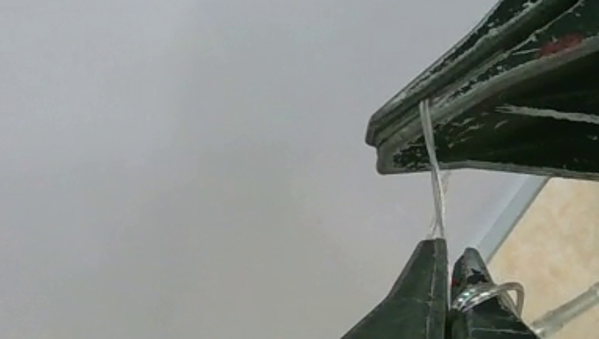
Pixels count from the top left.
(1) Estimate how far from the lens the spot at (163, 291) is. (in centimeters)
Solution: 56.1 centimeters
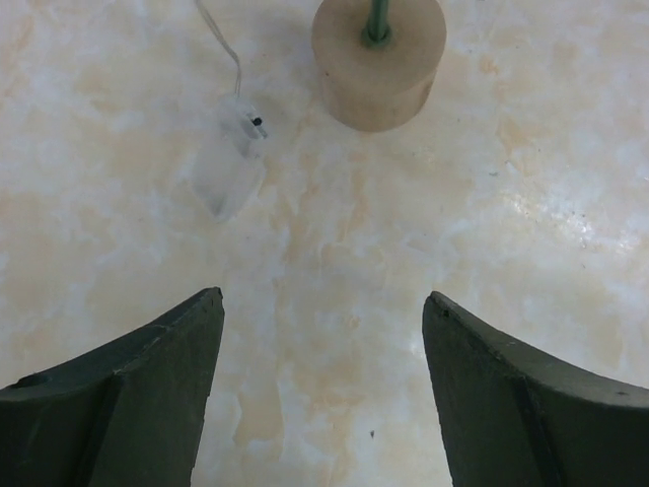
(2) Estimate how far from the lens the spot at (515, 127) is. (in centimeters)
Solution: 27.4 centimeters
